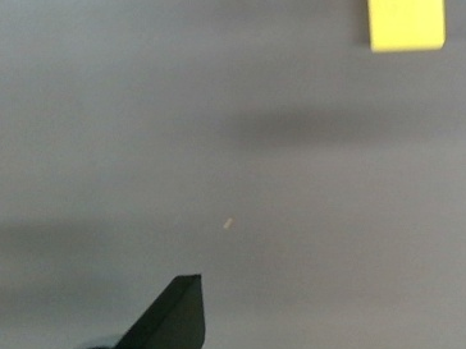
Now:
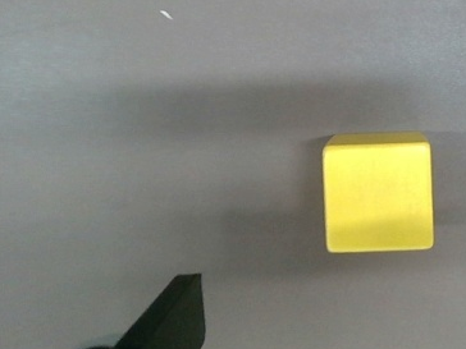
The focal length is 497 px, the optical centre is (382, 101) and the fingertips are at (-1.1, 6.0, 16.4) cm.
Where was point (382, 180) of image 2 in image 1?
out of view
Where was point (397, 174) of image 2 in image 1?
out of view
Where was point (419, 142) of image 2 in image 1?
out of view
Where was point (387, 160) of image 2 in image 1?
out of view
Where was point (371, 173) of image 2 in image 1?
out of view
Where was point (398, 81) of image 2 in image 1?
out of view
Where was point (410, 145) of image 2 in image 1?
out of view
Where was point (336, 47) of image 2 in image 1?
out of view
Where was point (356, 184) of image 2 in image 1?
[390, 2]
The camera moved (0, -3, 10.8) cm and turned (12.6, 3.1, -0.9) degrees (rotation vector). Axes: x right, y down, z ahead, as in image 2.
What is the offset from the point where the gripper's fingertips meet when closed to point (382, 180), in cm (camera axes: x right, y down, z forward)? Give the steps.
Same point in image 1: out of view, so can't triangulate
Estimated depth ~ 22.5 cm
Right of the camera = (x - centre x) * depth / focal length = (382 - 382) * 22.5 / 497 = 0.0 cm
Down from the camera = (y - centre y) * depth / focal length = (180 - 101) * 22.5 / 497 = 3.6 cm
From the fingertips = (right, down, depth) - fingertips = (0.0, 3.6, 22.5) - (-1.1, 6.0, 16.4) = (1.1, -2.4, 6.1) cm
Between the fingers? no
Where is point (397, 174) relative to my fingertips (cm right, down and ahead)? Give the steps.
Same point in image 1: out of view, so can't triangulate
Estimated depth ~ 22.5 cm
Right of the camera = (x - centre x) * depth / focal length = (397 - 382) * 22.5 / 497 = 0.7 cm
Down from the camera = (y - centre y) * depth / focal length = (174 - 101) * 22.5 / 497 = 3.3 cm
From the fingertips = (right, down, depth) - fingertips = (0.7, 3.3, 22.5) - (-1.1, 6.0, 16.4) = (1.8, -2.7, 6.1) cm
Between the fingers? no
